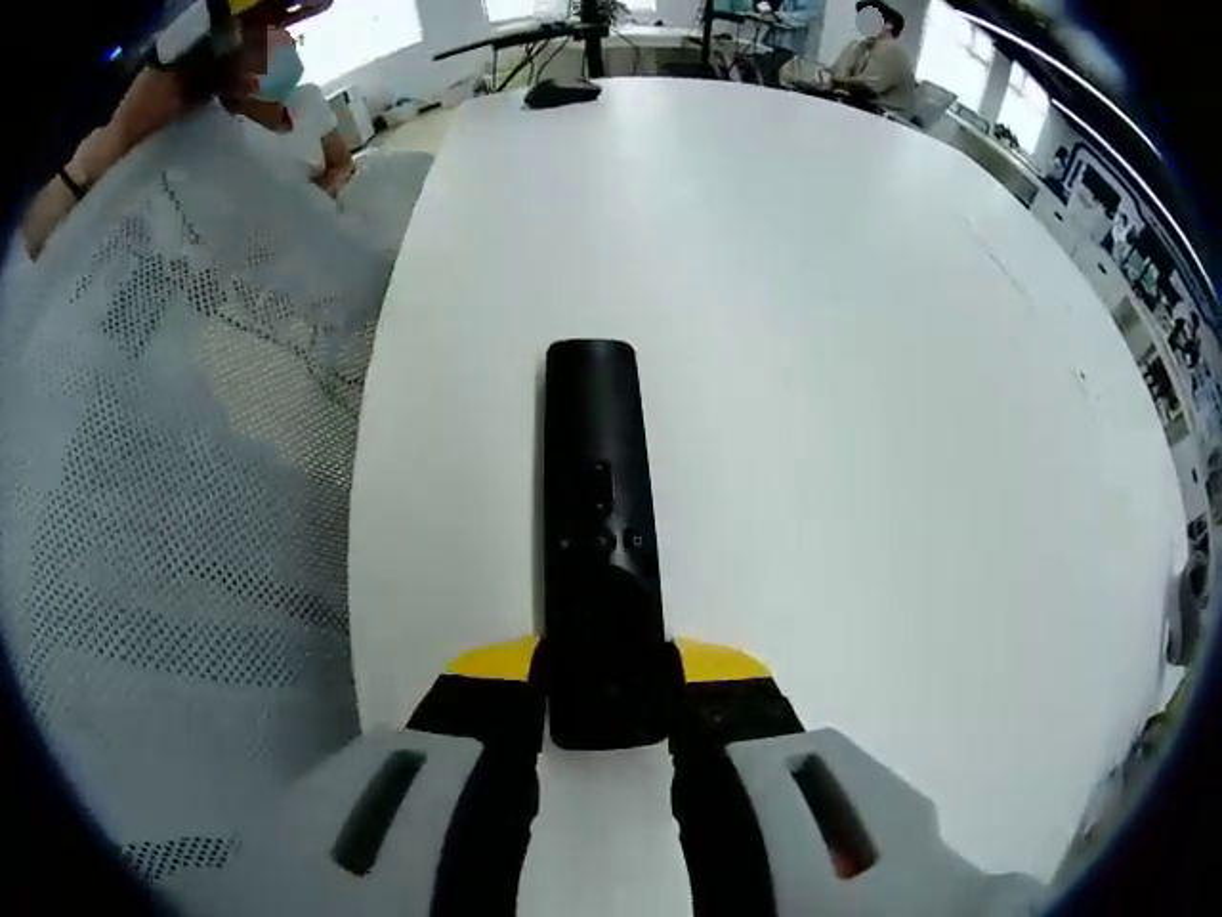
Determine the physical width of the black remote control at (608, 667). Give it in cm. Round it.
4
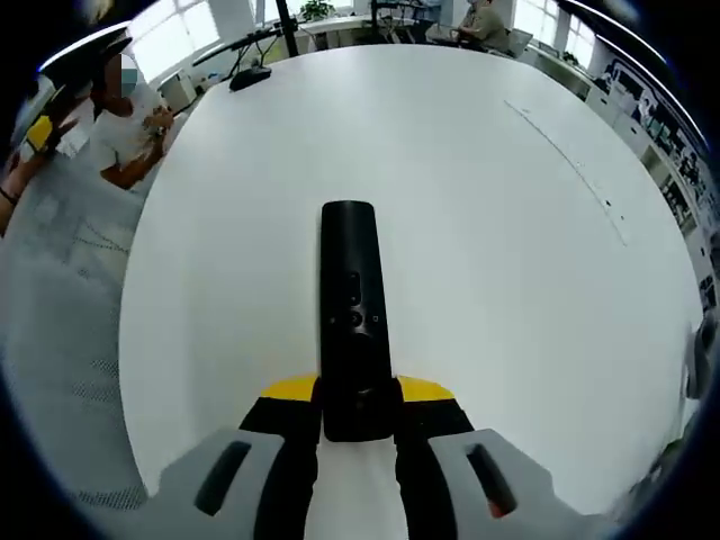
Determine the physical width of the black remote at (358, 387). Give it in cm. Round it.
4
